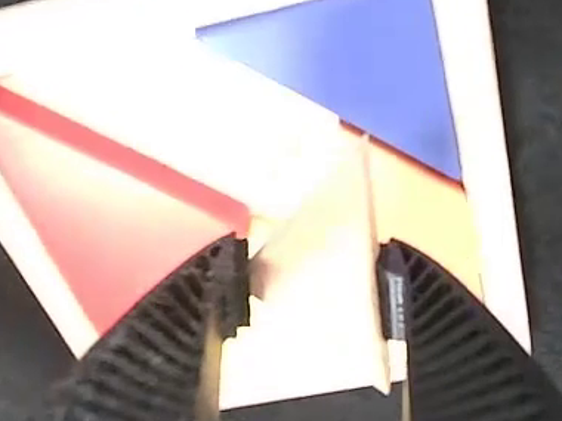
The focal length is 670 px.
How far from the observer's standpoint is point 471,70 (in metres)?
0.142

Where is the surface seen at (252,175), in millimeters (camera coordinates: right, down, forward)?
(-7, -9, 165)

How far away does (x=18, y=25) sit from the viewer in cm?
14.7

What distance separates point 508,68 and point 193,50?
2.75 inches

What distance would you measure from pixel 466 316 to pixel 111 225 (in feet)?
0.327

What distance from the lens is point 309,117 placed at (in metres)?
0.154

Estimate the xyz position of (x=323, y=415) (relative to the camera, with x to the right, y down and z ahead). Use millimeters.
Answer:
(13, 64, 211)

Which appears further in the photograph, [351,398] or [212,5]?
[351,398]

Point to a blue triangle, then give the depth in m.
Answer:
(349, 68), 0.145 m

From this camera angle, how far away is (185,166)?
0.543ft

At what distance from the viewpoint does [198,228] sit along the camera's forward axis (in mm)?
171

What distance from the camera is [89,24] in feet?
0.477

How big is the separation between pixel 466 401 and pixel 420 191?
0.253 ft

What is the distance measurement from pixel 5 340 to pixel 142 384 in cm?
12.3

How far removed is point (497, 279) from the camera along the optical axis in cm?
17.2

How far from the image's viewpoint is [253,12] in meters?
0.139

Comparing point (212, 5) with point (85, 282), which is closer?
point (212, 5)

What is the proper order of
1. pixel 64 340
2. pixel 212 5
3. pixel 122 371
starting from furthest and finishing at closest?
pixel 64 340 → pixel 212 5 → pixel 122 371
